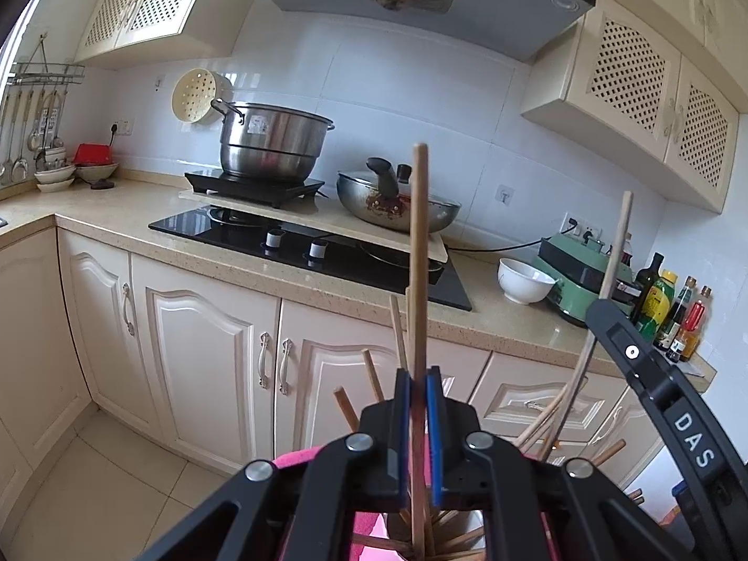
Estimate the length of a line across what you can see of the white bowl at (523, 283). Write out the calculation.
Physical size: about 13.2 cm
Edge pixels: (497, 271), (546, 295)
Apparent size = sqrt((546 - 497)^2 + (295 - 271)^2) = 55 px
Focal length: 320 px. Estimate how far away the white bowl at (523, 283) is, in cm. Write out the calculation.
Depth = focal length * physical size / apparent size = 320 * 13.2 / 55 = 76.8 cm
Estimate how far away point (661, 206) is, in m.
1.017
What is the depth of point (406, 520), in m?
0.180
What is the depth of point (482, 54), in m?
0.828
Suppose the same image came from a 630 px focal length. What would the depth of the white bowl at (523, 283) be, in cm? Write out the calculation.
Depth = focal length * physical size / apparent size = 630 * 13.2 / 55 = 151.2 cm
